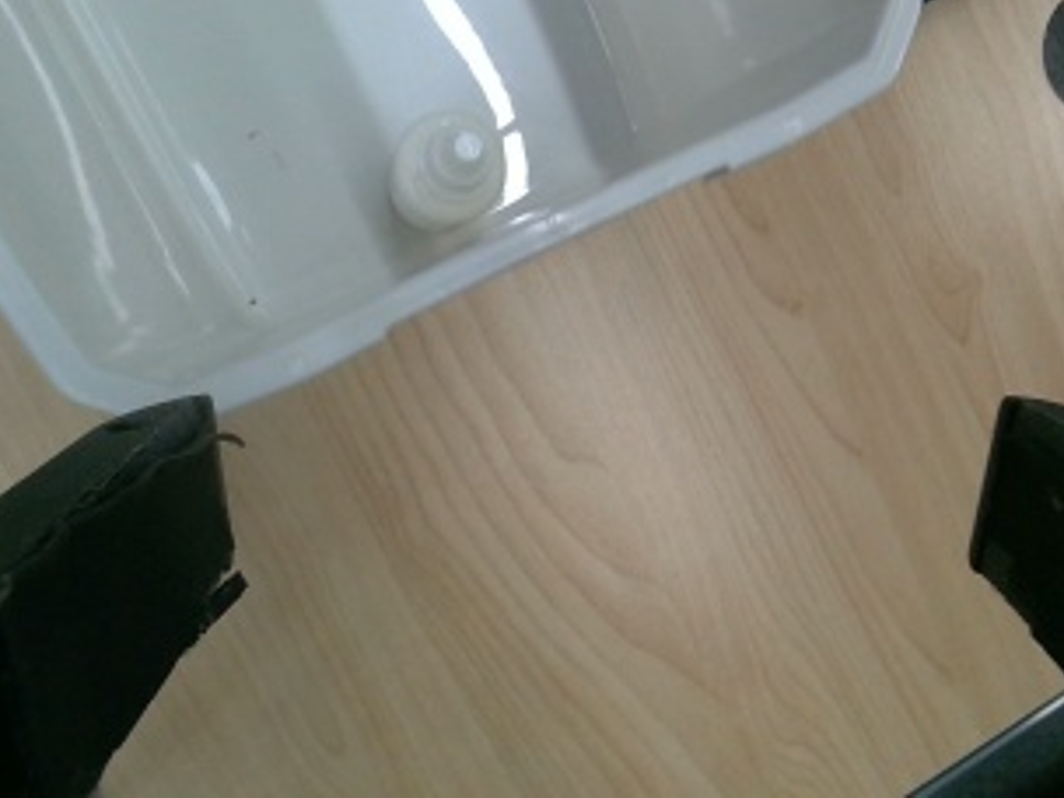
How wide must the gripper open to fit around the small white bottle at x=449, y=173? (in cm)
3.6
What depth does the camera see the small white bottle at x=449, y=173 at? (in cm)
25.0
